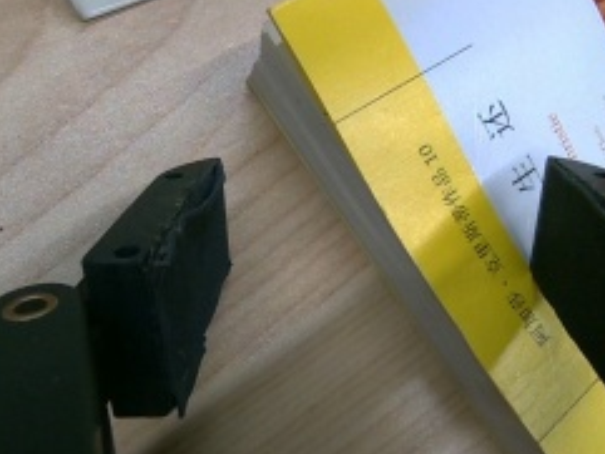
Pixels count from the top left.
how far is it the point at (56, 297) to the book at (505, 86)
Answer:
0.089 metres
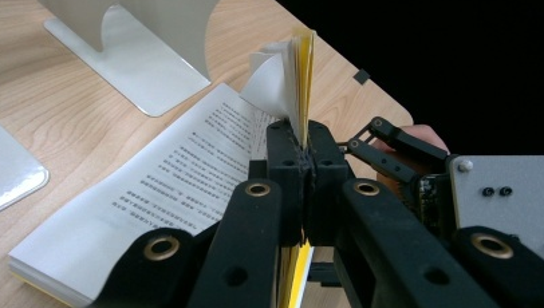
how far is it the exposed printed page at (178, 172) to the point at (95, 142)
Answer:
0.066 metres
